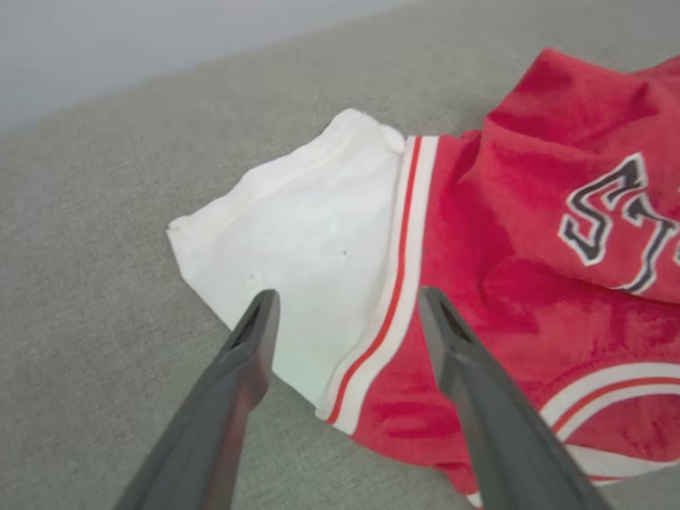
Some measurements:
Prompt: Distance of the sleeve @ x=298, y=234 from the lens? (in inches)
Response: 8.4 in

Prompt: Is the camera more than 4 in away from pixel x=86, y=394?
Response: yes

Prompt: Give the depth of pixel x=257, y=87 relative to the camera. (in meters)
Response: 0.263 m

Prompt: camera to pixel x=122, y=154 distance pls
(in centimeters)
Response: 24.2 cm

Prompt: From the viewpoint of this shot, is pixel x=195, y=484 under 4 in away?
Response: yes

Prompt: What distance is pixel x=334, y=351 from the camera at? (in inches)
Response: 7.6 in

